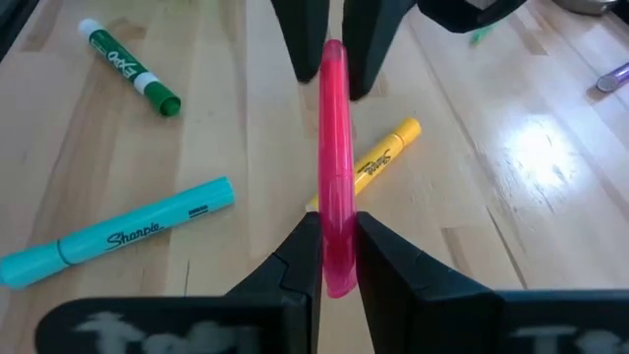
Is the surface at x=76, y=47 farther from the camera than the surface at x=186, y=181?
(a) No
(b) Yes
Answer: b
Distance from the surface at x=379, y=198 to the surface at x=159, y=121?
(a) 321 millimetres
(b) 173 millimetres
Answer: b
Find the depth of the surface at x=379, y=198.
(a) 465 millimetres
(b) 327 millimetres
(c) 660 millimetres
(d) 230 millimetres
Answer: d
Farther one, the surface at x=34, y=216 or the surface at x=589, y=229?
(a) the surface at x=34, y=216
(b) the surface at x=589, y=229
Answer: b
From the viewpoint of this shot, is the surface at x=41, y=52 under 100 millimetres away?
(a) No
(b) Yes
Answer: a
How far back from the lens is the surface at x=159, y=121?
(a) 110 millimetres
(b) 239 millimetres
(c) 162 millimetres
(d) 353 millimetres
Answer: b
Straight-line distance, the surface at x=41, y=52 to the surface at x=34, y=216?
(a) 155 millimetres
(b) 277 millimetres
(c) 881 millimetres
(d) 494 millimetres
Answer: a
